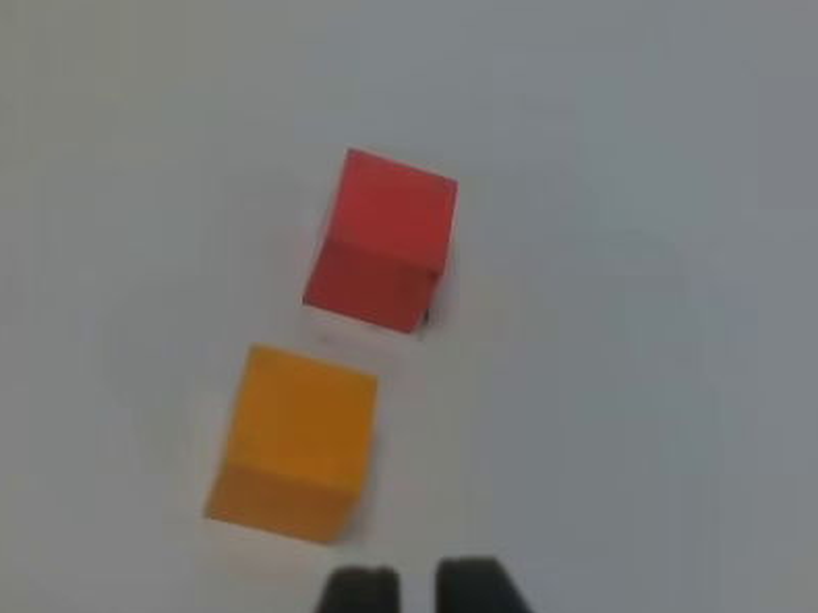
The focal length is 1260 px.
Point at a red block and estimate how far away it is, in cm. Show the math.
Pixel: (382, 261)
Edges: (363, 319), (409, 166)
Size in the image = √((409 - 363)² + (319 - 166)²) = 160 px
Physical size ≈ 5.4 cm
Distance = focal length × physical size / size in the image = 1260 × 5.4 / 160 = 42.5 cm
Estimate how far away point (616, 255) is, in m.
0.484
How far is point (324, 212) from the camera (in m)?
0.457
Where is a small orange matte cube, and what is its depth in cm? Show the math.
Pixel: (303, 423)
Edges: (276, 531), (321, 363)
Size in the image = √((321 - 276)² + (531 - 363)²) = 174 px
Physical size ≈ 5.2 cm
Distance = focal length × physical size / size in the image = 1260 × 5.2 / 174 = 37.7 cm
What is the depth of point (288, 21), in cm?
51.0
